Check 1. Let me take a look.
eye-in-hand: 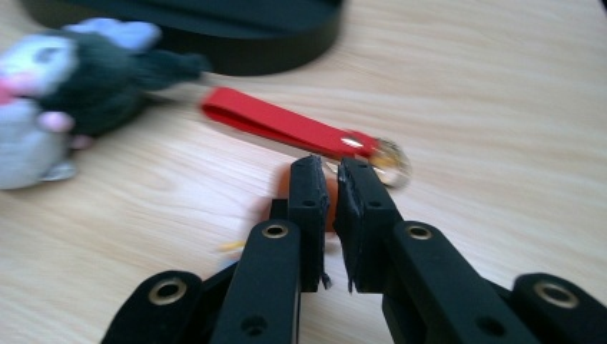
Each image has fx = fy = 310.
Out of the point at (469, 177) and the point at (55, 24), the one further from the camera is the point at (55, 24).
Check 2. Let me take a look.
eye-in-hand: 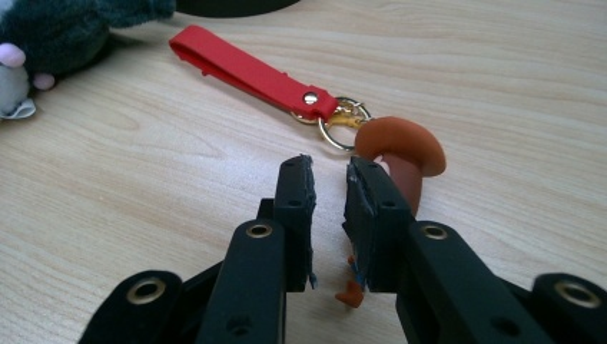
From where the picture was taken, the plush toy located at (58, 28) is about 150 mm away.
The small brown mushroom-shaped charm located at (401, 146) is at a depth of 119 mm.
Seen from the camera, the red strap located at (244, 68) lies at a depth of 168 mm.
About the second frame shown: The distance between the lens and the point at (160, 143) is 156 mm.
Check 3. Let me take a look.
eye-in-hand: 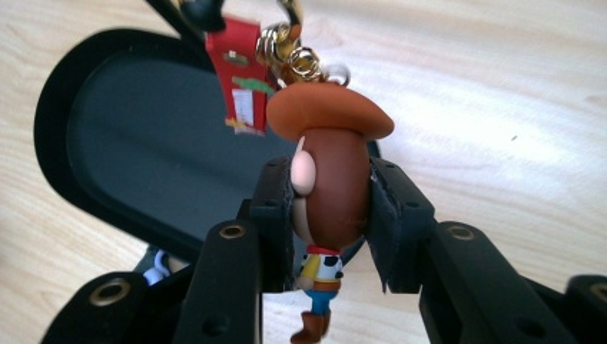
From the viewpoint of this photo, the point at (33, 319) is 274 mm away.
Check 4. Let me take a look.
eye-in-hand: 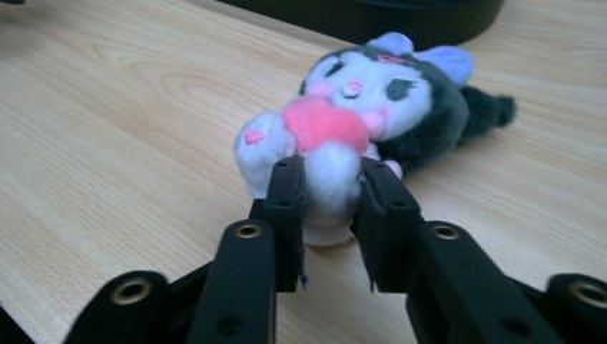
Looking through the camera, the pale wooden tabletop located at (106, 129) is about 183 mm away.
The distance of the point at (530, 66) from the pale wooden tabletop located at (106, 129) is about 262 mm.
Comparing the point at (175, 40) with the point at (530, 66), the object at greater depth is the point at (175, 40).
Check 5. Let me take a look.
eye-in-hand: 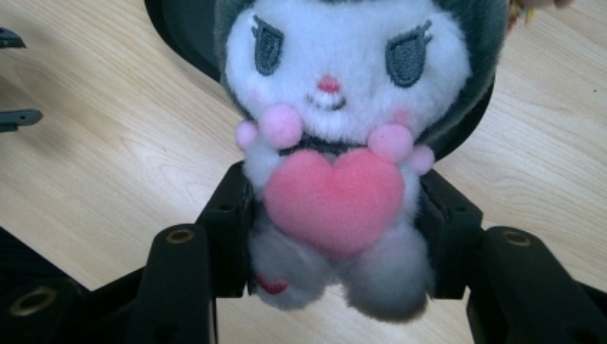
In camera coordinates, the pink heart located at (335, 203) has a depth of 71 mm.
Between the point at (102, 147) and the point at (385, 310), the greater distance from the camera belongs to the point at (102, 147).
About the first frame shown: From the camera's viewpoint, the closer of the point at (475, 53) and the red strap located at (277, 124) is the red strap located at (277, 124).
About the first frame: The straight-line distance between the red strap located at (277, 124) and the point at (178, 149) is 59 mm.
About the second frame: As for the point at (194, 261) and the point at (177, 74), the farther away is the point at (177, 74).
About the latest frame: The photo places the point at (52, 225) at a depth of 296 mm.
